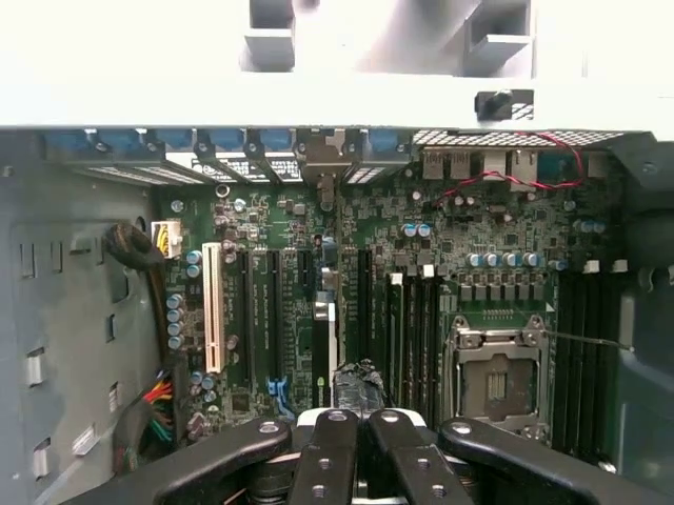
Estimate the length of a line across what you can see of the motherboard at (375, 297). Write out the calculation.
True size: about 27.0 cm
Edge pixels: (169, 297), (557, 297)
Size in pixels = 557 - 169 = 388 px
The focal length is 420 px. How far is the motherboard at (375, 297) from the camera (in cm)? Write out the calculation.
Depth = focal length * true size / size in pixels = 420 * 27.0 / 388 = 29.2 cm
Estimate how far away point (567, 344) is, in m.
0.30
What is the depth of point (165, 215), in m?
0.28
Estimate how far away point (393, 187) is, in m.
0.28
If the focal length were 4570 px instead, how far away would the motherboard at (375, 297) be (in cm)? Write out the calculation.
Depth = focal length * true size / size in pixels = 4570 * 27.0 / 388 = 318.0 cm
